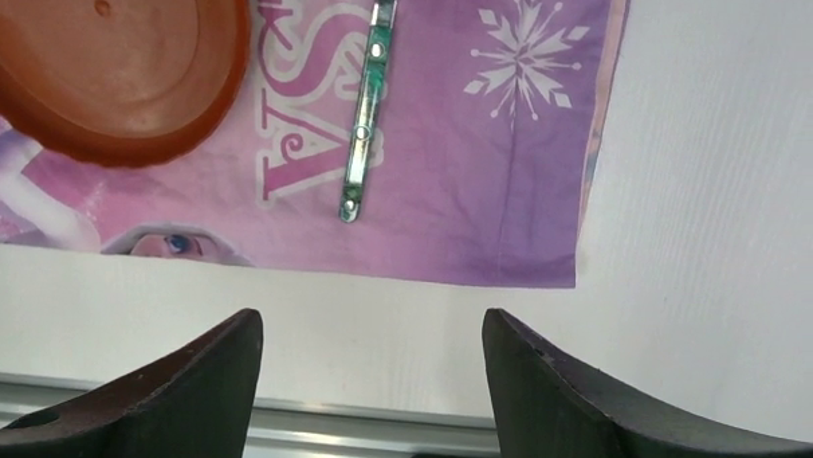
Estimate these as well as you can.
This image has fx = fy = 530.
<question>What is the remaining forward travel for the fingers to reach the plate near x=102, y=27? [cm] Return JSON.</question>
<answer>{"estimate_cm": 19.9}</answer>
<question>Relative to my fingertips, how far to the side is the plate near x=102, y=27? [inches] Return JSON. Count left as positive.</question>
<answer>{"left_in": 6.0}</answer>
